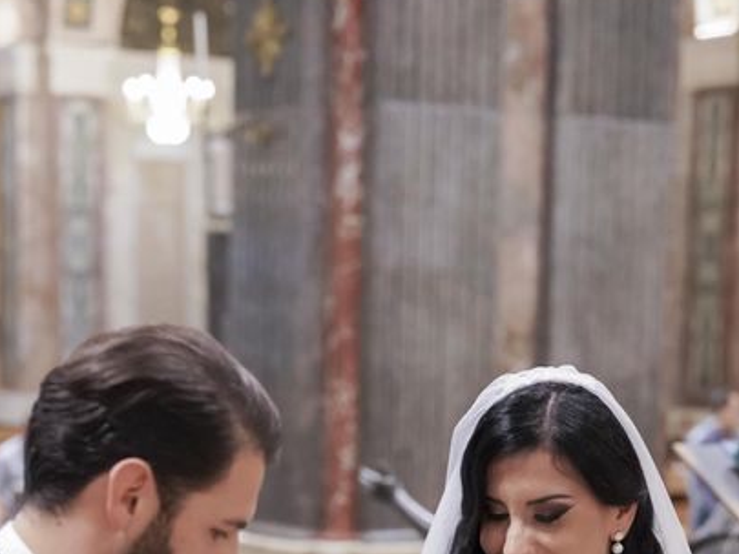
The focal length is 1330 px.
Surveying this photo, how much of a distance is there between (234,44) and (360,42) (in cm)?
83

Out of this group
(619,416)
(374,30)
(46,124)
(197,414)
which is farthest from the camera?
(46,124)

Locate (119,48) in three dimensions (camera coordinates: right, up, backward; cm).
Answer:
(-318, 292, -1693)

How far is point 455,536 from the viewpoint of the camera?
8.11 ft

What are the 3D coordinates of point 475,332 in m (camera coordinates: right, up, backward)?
(0.50, -0.26, -6.26)

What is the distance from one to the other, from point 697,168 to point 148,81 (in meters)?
5.86

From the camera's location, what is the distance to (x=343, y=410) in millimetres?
6140

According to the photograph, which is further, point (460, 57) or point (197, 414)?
point (460, 57)

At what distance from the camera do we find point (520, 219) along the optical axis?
6.50 m

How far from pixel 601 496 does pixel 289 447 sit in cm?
402

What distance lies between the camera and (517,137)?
21.3ft

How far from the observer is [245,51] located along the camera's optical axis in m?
6.50

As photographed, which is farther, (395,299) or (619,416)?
(395,299)

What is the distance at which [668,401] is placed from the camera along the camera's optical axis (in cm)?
1454

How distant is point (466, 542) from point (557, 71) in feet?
14.4

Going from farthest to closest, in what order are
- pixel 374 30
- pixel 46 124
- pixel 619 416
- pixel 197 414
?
pixel 46 124, pixel 374 30, pixel 619 416, pixel 197 414

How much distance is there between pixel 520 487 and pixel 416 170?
13.0ft

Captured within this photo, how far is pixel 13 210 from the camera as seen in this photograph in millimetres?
15837

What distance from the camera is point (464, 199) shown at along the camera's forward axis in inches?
246

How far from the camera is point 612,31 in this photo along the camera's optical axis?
21.5 feet

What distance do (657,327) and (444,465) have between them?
4.38ft

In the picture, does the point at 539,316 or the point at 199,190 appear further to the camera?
the point at 199,190

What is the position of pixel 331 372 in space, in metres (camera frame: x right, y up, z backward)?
(-0.18, -0.44, -6.13)
